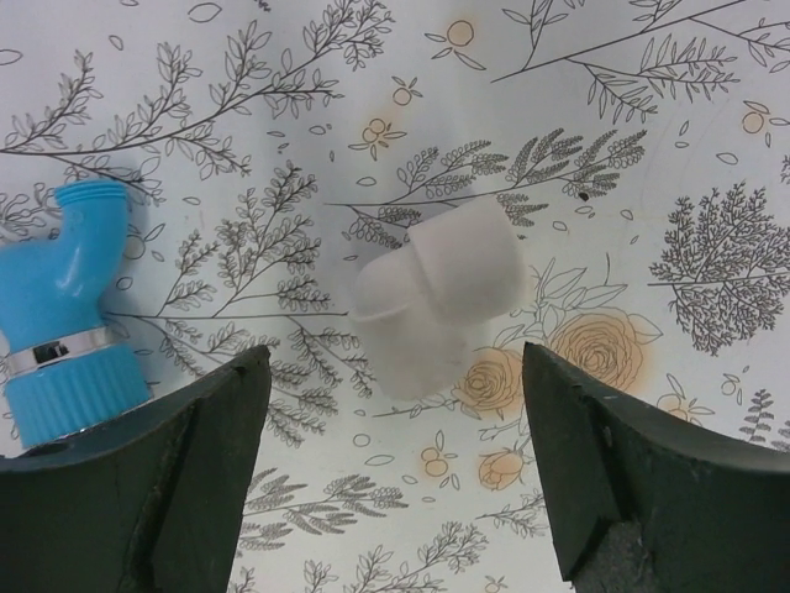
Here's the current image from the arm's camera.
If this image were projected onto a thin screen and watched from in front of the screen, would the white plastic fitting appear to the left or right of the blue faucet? right
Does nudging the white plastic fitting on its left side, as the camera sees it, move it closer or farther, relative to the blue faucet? farther
